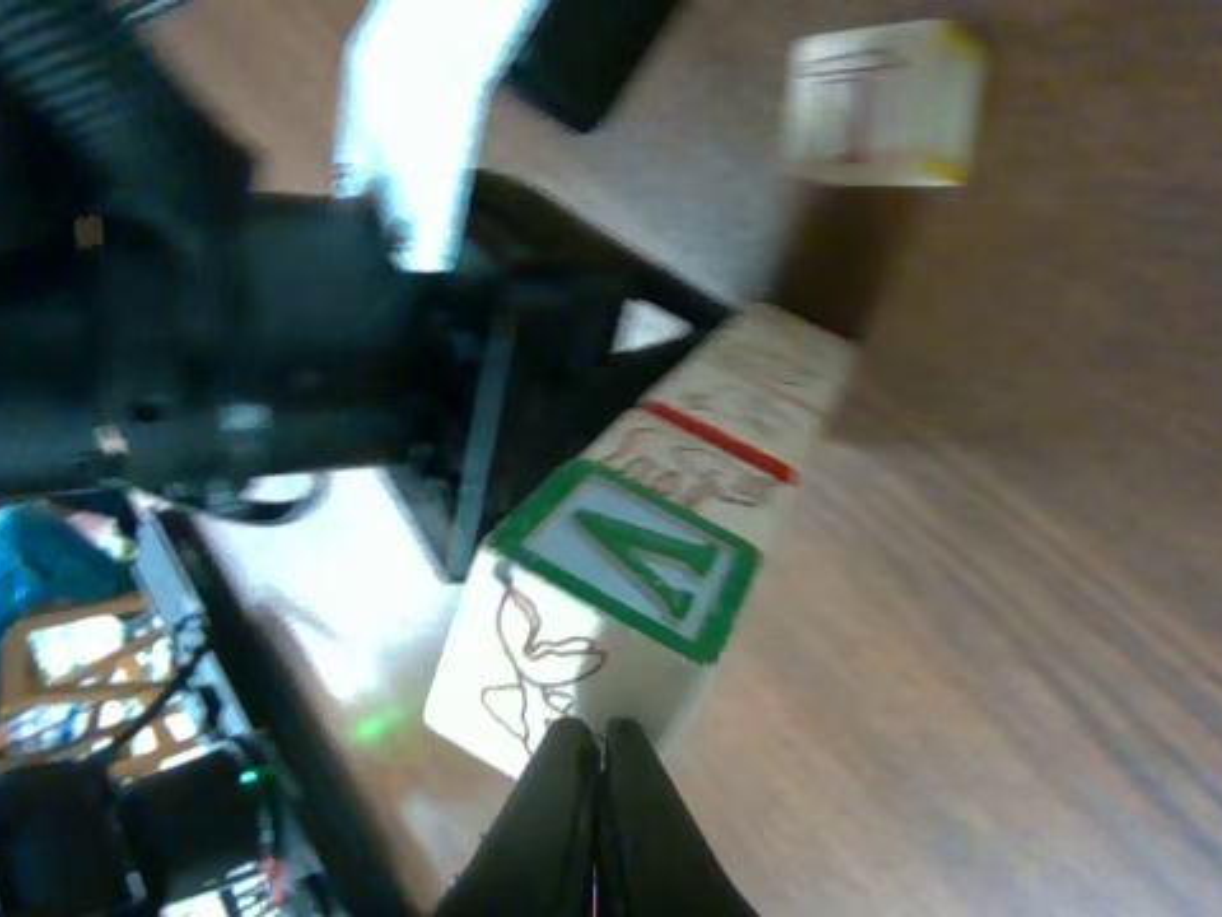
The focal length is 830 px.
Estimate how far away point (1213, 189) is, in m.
0.162
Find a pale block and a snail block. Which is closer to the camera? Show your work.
Pale block: pixel (887, 80), depth ~ 17.3 cm
Snail block: pixel (619, 564), depth ~ 10.3 cm
Comparison: 10.3 < 17.3
Closer to the camera: snail block
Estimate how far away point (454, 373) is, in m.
0.155
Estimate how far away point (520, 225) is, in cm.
16.0
